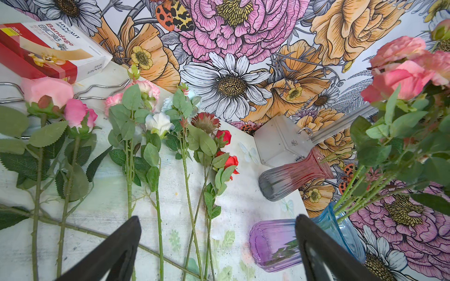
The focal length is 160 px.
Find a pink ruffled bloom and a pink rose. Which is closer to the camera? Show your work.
Pink ruffled bloom: at (247, 27), depth ≈ 42.3 cm
Pink rose: at (405, 47), depth ≈ 28.5 cm
Comparison: 28.5 < 42.3
Closer: pink rose
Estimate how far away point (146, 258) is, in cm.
26.2
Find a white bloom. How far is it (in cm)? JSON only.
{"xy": [224, 83], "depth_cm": 54.4}
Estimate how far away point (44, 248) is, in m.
0.202
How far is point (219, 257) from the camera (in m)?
0.343
